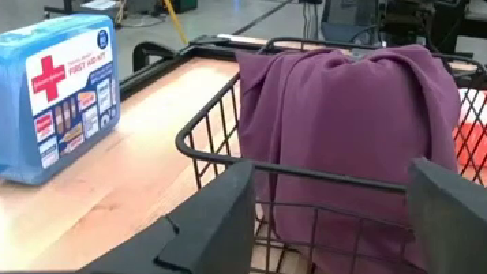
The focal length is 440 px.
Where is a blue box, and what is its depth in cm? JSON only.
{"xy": [47, 64], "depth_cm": 39.2}
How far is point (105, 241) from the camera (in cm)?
34.9
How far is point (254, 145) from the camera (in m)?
0.326
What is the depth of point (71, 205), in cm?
39.0
